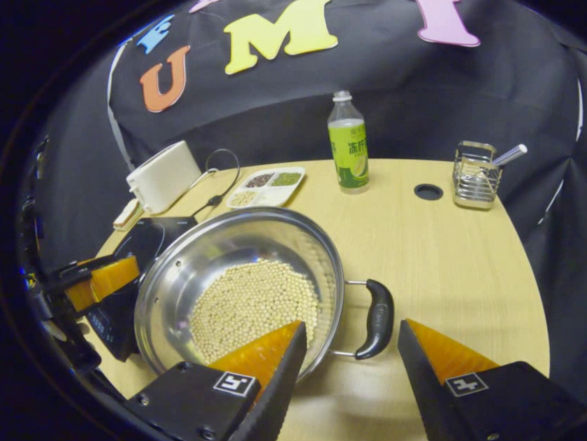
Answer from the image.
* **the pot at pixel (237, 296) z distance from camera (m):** 0.290
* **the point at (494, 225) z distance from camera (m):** 0.253
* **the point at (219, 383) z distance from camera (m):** 0.063
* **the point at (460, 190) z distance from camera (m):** 0.301
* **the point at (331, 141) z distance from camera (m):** 0.367
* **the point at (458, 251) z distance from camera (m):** 0.244
